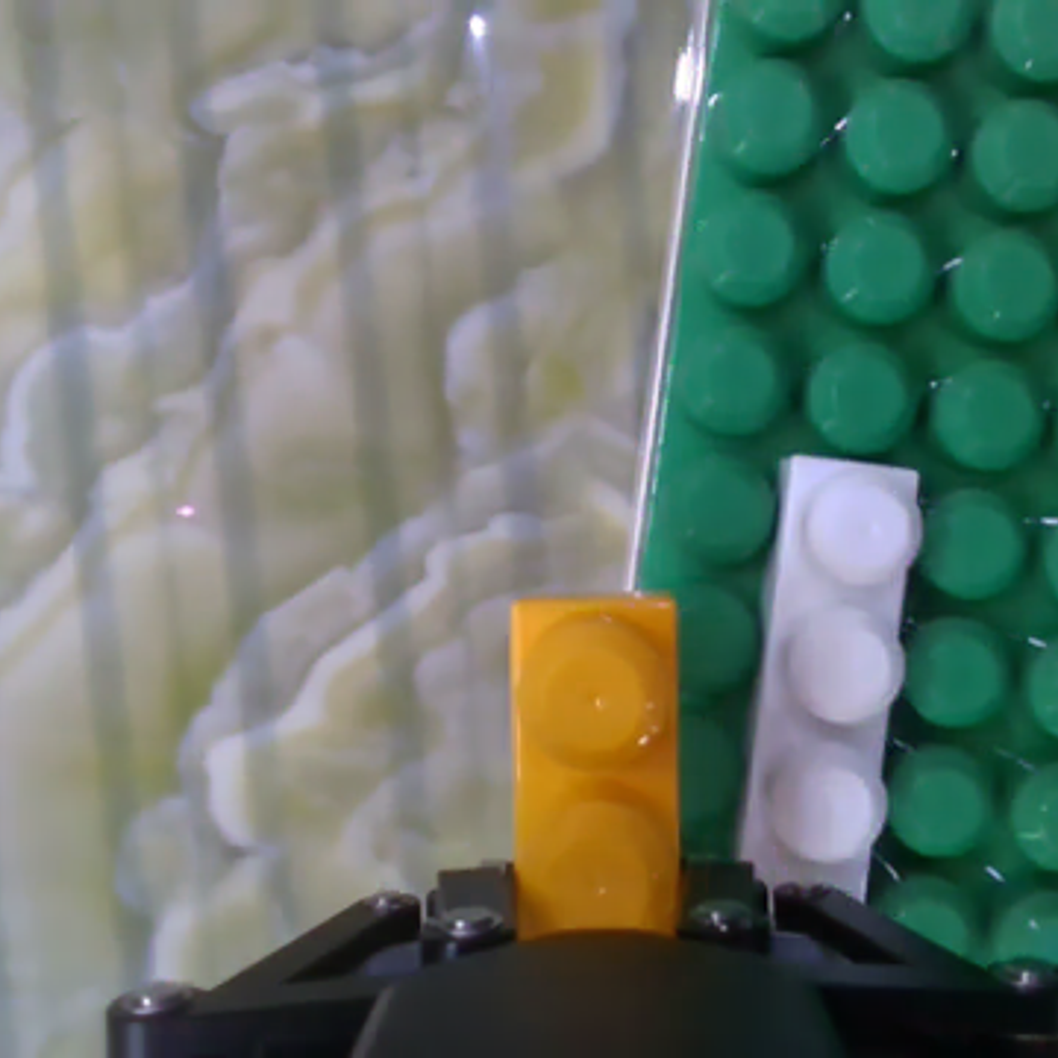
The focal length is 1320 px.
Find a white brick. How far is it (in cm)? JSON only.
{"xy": [830, 677], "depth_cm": 30.0}
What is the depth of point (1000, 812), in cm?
32.5
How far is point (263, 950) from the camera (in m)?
0.373
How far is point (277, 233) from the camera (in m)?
0.371
